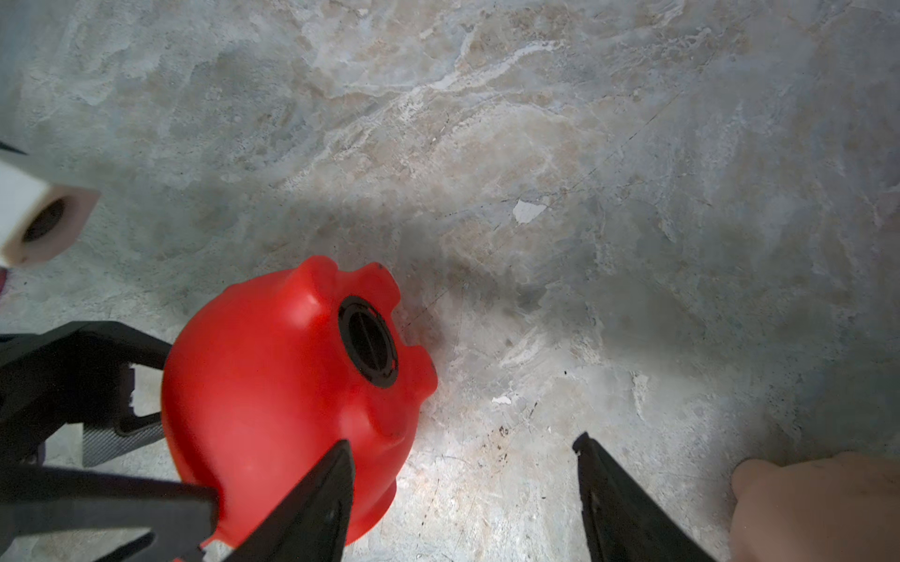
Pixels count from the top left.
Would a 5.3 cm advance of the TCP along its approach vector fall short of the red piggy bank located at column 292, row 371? nope
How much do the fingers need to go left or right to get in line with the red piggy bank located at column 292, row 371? 6.0 cm left
